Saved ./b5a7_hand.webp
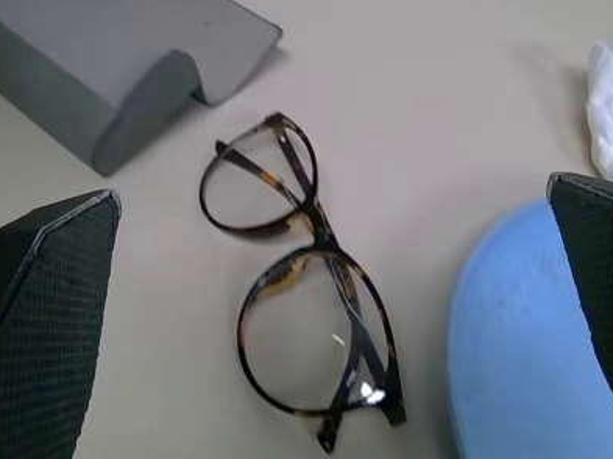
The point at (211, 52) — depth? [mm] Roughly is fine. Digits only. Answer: 294
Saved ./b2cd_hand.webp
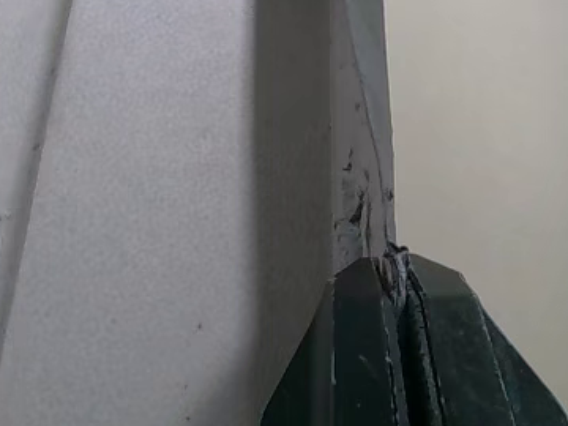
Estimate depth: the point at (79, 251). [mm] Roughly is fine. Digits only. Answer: 114
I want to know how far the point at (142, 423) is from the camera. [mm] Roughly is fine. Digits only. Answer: 98
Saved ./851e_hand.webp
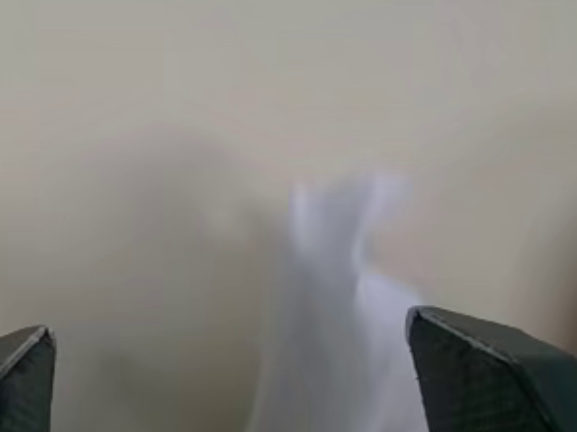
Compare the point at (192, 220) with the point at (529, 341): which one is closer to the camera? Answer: point at (529, 341)
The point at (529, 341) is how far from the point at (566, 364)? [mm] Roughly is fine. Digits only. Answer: 8
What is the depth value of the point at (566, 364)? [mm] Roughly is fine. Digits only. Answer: 79
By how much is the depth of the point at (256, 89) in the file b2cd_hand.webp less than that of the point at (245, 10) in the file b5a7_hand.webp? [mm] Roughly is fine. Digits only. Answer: 177
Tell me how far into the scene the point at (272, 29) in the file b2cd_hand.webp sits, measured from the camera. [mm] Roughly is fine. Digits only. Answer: 141
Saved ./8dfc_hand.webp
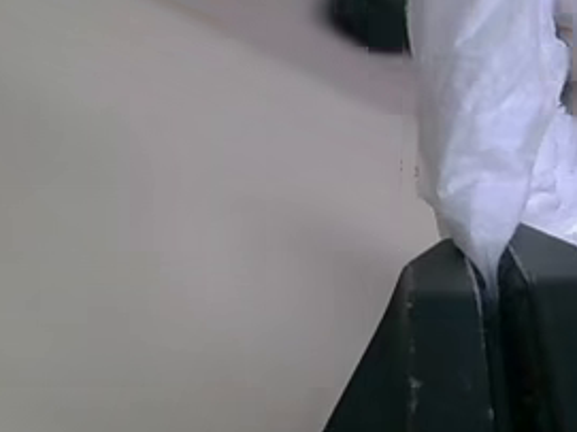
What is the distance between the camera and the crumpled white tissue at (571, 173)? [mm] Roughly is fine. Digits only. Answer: 126
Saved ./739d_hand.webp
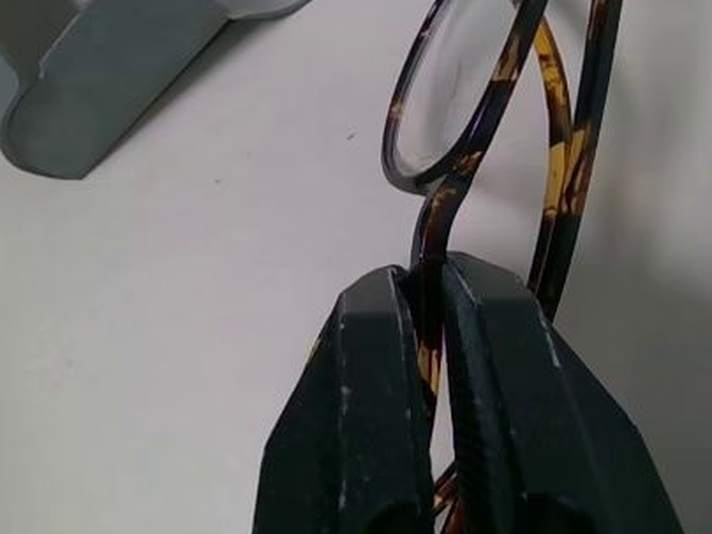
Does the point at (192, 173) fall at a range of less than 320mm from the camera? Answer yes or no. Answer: yes
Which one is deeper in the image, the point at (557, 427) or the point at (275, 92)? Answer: point at (275, 92)
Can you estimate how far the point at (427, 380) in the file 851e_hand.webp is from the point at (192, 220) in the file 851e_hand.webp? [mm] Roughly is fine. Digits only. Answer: 85
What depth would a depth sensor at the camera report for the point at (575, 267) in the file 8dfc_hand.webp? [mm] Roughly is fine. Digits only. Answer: 76
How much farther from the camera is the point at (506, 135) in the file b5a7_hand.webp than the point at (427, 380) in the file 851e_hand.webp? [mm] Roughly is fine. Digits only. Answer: 211
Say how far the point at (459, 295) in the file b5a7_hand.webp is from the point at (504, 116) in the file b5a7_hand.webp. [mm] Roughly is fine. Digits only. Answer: 154
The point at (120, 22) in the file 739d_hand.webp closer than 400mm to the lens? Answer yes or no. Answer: yes
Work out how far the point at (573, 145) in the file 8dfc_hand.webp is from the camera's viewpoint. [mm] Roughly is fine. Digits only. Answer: 126
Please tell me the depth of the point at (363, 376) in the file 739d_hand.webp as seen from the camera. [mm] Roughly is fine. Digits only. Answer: 71
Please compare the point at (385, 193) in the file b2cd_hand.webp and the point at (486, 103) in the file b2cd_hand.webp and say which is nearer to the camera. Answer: point at (385, 193) in the file b2cd_hand.webp
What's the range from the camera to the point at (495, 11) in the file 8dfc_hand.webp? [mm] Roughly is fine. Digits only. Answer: 97
